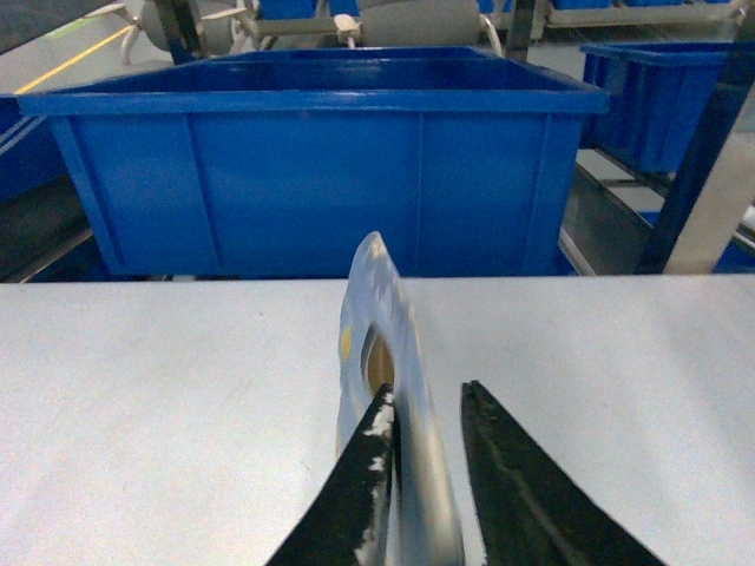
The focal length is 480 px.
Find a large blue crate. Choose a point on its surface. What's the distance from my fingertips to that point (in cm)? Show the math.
Where the fingertips would meet: at (432, 399), depth ≈ 10.0 cm
Large blue crate: at (250, 168), depth ≈ 39.9 cm
Forward = object depth - fingertip depth = 39.9 - 10.0 = 29.9 cm
Right of the fingertips ≈ -12.7 cm
Down from the fingertips ≈ -12.7 cm
Straight-line distance = √(forward² + right² + down²) = √(29.9² + (-12.7)² + (-12.7)²) = 34.9 cm
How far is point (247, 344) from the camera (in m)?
0.327
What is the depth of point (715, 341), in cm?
31.9
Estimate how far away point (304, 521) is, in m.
0.064
